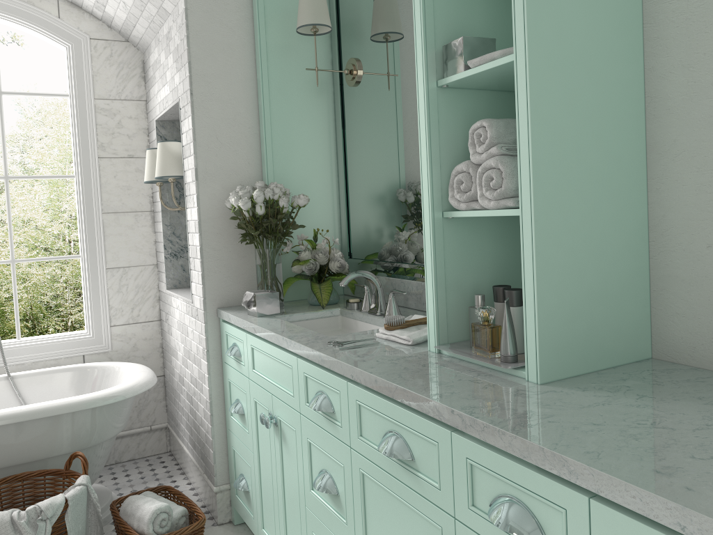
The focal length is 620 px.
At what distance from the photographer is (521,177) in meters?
1.59

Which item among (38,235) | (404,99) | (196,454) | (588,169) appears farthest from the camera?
(38,235)

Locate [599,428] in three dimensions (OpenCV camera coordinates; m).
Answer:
(0.50, 0.38, 1.27)

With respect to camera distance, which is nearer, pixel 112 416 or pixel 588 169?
pixel 588 169

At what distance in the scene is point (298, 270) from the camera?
315 centimetres

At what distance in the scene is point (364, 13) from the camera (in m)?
3.10

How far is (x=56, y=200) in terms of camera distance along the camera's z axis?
8522mm

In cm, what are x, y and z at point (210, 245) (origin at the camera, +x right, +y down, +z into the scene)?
(-75, 2, 319)

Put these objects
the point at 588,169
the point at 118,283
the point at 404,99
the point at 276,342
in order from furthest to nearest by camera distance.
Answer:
the point at 118,283
the point at 404,99
the point at 276,342
the point at 588,169

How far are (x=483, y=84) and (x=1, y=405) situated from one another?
10.7ft

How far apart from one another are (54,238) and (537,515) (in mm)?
8602

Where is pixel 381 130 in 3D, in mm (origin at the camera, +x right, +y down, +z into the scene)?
(122, -546, 3037)

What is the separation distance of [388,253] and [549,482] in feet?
6.31

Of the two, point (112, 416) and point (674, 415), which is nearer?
point (674, 415)

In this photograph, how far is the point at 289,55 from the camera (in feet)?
10.9

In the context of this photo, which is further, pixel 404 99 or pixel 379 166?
pixel 379 166

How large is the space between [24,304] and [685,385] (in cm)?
867

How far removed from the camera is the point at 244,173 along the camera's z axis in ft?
10.7

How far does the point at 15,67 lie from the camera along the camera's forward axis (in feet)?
27.1

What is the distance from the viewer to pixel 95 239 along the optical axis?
4.04m

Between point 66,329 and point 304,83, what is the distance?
680 cm

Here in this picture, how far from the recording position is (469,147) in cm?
186

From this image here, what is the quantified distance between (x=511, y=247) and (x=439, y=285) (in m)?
0.33
